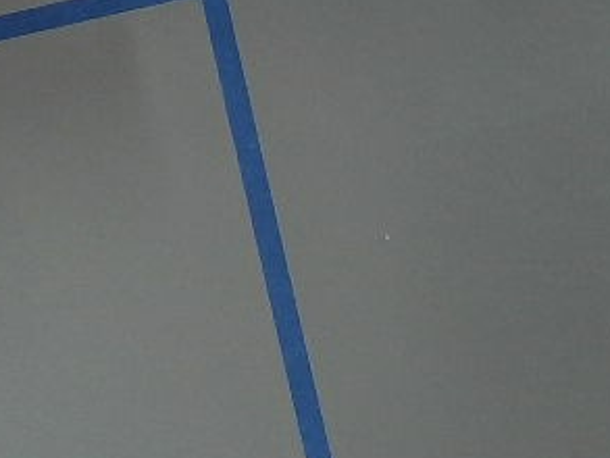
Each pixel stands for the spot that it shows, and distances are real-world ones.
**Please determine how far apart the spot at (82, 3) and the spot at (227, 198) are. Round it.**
10 centimetres

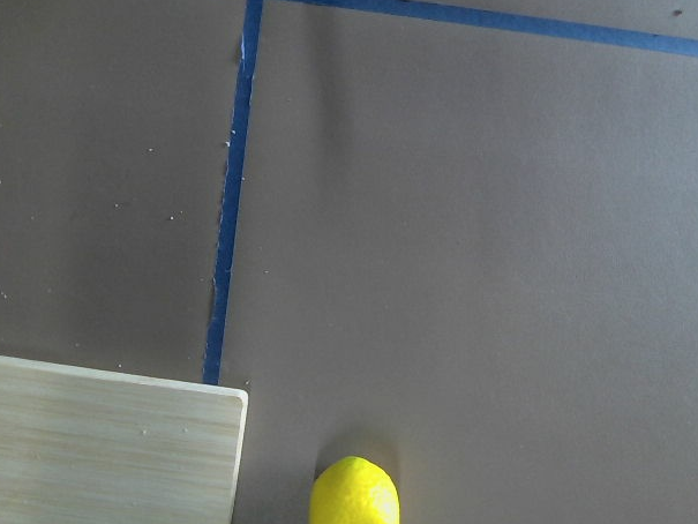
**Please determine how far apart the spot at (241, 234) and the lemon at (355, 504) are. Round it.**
17 centimetres

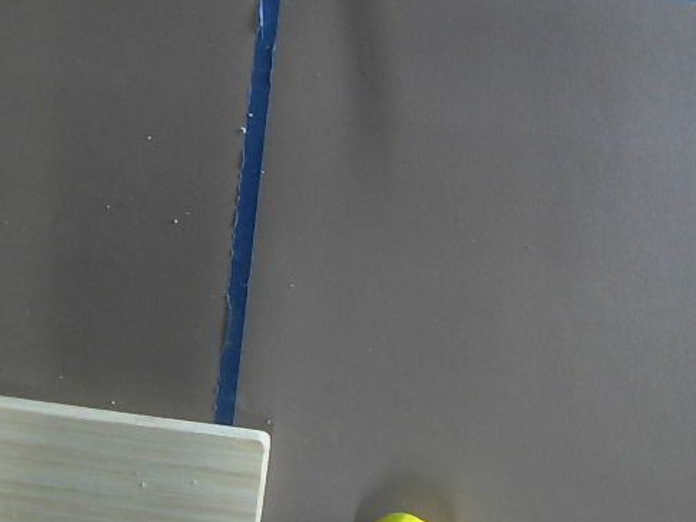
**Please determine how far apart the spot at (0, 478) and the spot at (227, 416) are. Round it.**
11 centimetres

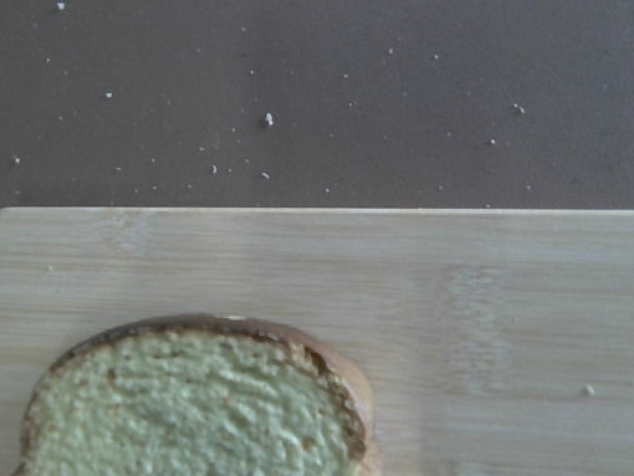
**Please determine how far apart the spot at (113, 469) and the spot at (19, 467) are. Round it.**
3 centimetres

